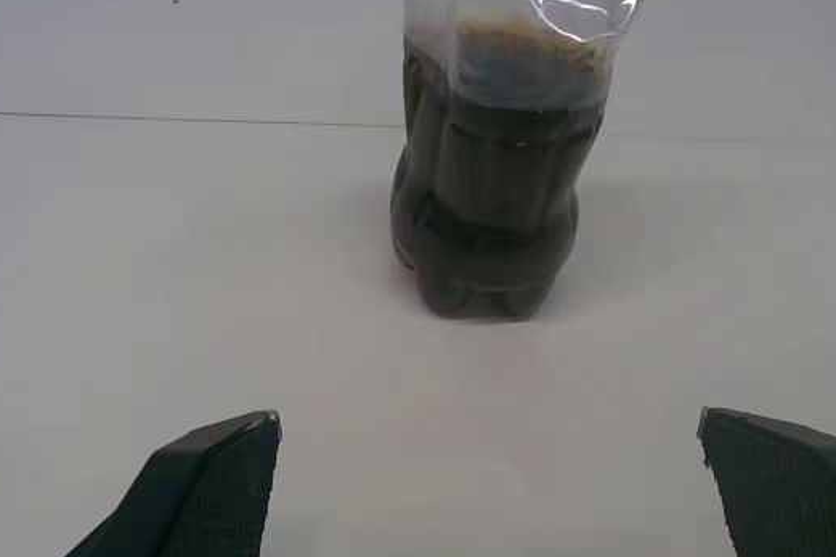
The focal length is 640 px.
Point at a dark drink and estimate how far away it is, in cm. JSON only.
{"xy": [483, 206], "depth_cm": 17.8}
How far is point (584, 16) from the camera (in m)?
0.145
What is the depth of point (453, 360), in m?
0.199
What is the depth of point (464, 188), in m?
0.175
